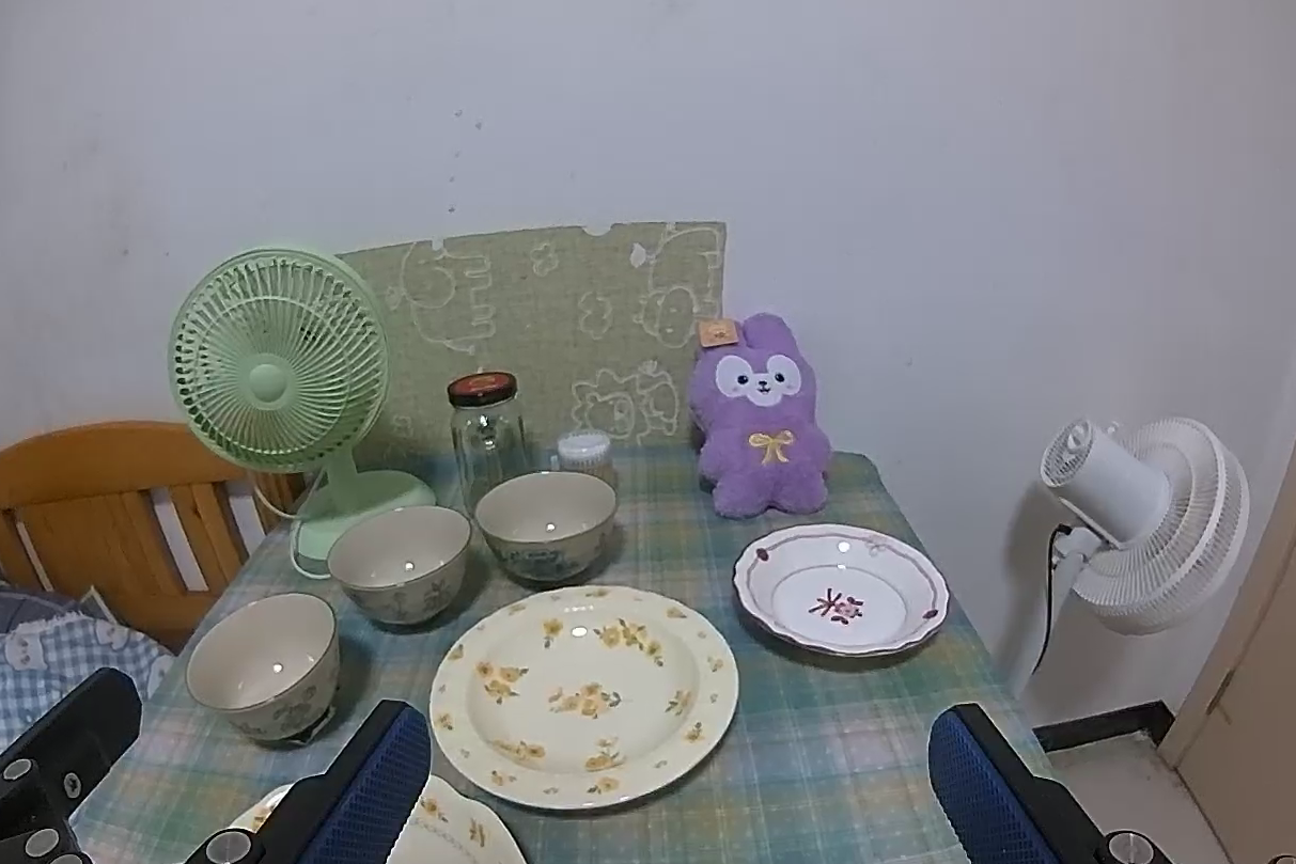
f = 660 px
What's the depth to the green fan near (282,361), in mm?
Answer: 466 mm
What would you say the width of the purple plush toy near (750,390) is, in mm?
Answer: 120 mm
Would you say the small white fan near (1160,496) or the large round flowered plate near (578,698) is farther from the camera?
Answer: The small white fan
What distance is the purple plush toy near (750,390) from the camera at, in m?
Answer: 0.655 m
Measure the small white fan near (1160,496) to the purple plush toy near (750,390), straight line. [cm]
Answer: 51.2 cm
